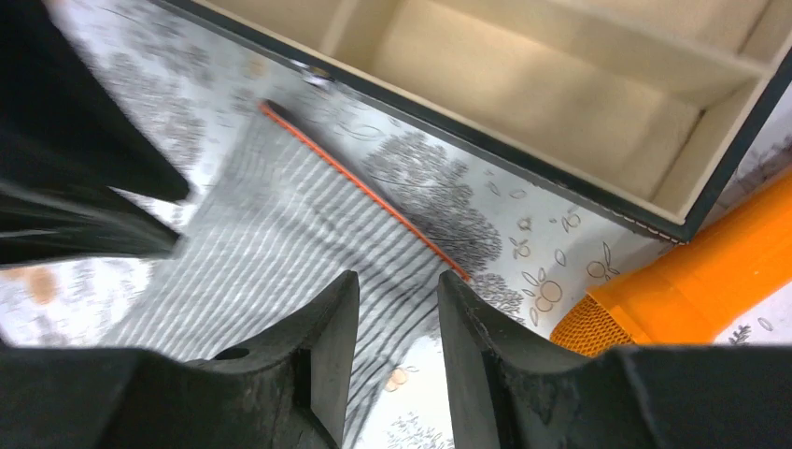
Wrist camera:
depth reading for the striped cloth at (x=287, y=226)	247 mm
the wooden box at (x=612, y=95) forward offset from the jaw tips along the approach axis	90 mm
the wooden box side-to-side offset relative to the gripper	right by 102 mm
